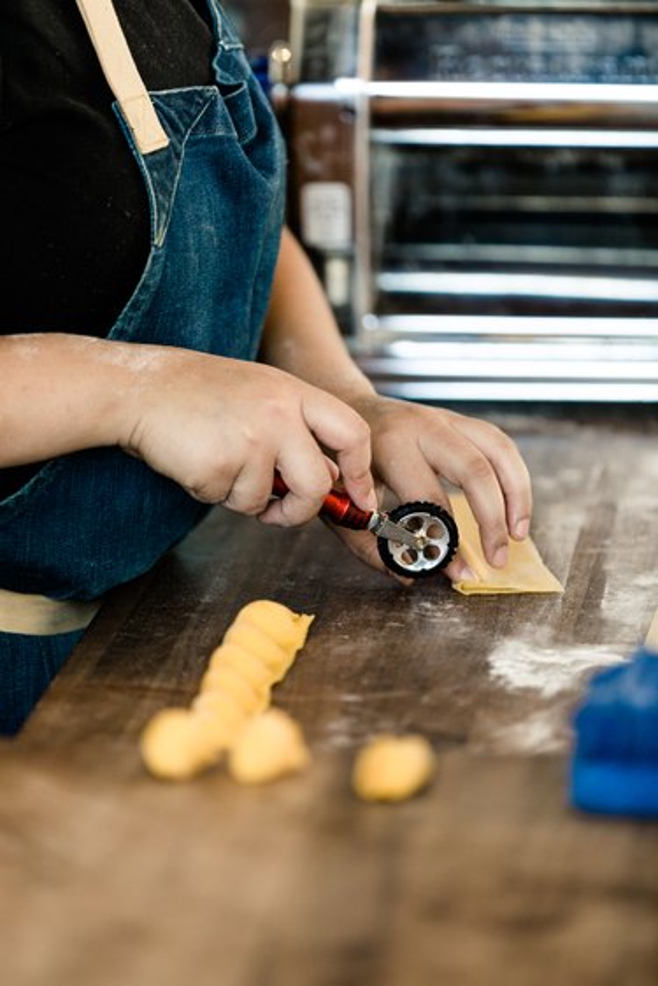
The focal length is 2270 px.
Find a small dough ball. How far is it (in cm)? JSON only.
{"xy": [393, 767], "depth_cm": 103.1}
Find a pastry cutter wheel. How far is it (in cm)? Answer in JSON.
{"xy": [395, 530], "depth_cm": 126.3}
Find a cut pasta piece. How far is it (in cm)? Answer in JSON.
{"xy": [506, 576], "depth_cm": 129.4}
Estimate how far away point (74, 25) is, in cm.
124.5
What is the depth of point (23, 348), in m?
1.18
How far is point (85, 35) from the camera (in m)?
1.25
